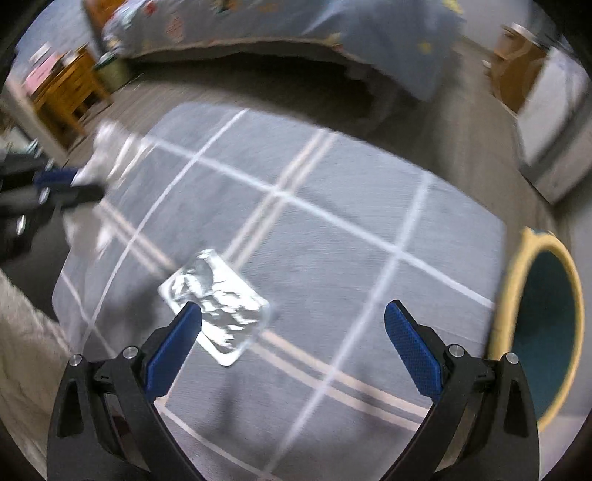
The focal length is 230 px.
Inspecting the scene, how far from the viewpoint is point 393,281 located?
0.182 metres

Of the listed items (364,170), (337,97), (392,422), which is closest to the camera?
(392,422)

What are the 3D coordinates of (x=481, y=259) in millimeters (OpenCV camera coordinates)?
(196, 18, 176)

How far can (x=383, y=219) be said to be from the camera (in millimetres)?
203

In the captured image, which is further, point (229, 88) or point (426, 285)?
point (229, 88)

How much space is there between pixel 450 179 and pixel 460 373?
605 mm

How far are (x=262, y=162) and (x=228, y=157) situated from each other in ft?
0.144

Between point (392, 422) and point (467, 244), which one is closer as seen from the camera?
point (392, 422)

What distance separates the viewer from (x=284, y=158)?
23.8 cm

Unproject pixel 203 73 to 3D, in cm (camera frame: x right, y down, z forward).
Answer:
(-40.7, -76.5, 76.0)

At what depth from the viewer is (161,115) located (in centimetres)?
67.7

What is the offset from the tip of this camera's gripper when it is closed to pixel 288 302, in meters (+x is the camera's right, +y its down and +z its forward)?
(-0.005, 0.013, 0.055)

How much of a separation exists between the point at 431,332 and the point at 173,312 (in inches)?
8.02

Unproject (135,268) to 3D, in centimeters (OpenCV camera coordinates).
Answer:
(-17.2, 2.8, 20.5)

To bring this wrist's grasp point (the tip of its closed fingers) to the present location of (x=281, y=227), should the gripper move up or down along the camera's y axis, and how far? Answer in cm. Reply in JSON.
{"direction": "up", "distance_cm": 5.0}

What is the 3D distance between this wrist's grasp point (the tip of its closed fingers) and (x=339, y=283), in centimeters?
6.9

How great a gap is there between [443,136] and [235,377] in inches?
30.99

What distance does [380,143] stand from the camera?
0.535 m

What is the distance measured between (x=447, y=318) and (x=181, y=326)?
20.6 cm

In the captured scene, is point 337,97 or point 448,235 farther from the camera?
point 337,97

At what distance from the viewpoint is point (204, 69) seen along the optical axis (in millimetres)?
777

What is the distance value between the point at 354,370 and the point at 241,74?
984 mm

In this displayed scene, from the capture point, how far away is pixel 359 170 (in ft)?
0.738

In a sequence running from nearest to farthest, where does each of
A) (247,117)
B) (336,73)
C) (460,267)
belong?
(460,267) < (247,117) < (336,73)

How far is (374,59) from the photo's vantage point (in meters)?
0.343

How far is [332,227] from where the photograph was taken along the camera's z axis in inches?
8.09

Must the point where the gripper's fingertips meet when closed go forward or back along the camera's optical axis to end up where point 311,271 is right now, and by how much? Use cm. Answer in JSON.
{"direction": "forward", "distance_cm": 6.3}
